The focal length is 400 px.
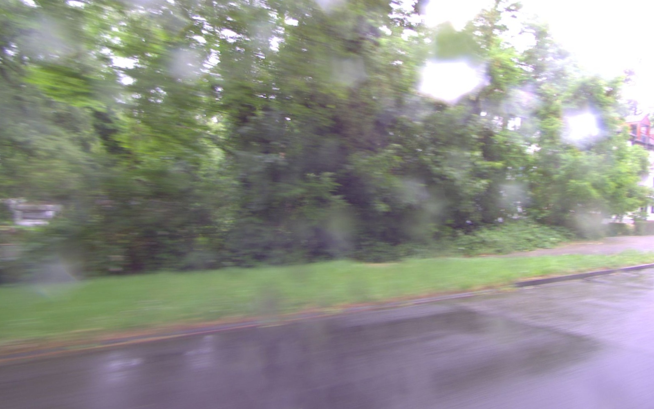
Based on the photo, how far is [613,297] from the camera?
6914 millimetres

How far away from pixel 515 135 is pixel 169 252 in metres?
14.1

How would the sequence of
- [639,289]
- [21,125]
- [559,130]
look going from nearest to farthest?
[639,289] < [559,130] < [21,125]

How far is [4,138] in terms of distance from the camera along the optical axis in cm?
2276

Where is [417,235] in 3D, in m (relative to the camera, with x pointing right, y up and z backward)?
(3.54, -1.18, -15.66)

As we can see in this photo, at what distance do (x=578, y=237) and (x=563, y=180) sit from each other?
2629 mm

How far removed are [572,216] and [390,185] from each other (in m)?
10.7

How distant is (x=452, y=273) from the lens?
25.6 ft

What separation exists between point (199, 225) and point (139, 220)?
205 cm

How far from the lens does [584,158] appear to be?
18.6 m

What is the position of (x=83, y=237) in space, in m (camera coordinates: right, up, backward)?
(-7.30, -0.97, -12.20)

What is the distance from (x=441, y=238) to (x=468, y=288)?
796cm

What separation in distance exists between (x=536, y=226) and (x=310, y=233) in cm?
1066

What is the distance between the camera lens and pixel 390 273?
7665mm

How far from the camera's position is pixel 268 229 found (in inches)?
525

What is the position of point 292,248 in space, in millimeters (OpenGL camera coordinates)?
(-1218, -1472, -14023)

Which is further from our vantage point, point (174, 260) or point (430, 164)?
point (430, 164)

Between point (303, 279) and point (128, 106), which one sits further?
point (128, 106)

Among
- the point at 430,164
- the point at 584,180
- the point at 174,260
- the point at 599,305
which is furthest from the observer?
the point at 584,180

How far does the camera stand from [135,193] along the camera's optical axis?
1301 centimetres

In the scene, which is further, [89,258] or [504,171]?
[504,171]

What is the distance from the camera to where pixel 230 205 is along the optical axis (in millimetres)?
14301

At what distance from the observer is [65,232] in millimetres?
11734
